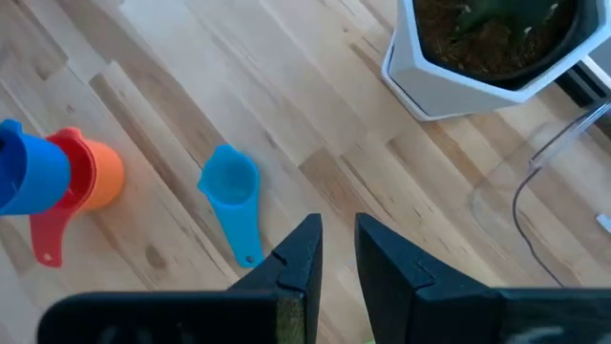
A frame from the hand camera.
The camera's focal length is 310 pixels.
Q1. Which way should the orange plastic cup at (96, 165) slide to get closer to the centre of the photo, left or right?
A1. right

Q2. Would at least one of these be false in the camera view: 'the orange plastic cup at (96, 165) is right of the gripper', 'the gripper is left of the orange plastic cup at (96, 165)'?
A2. yes

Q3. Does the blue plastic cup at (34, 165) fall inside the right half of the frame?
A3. no

